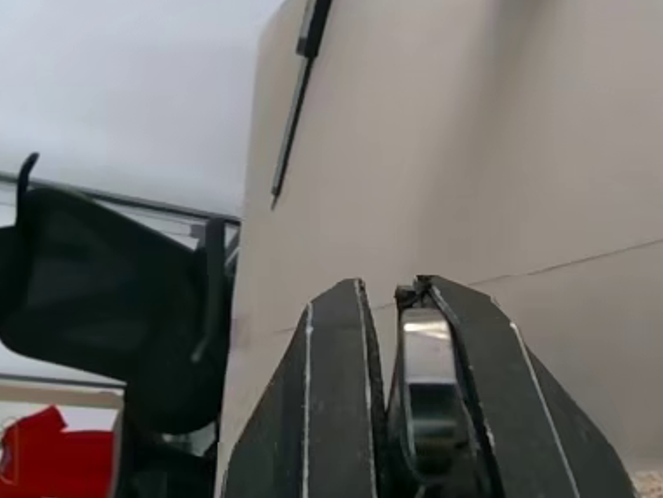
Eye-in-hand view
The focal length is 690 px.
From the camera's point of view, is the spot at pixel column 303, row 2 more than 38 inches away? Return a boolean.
False
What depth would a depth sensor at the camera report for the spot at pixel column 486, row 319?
3.1 inches.
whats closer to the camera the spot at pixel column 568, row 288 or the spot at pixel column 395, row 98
The spot at pixel column 568, row 288.
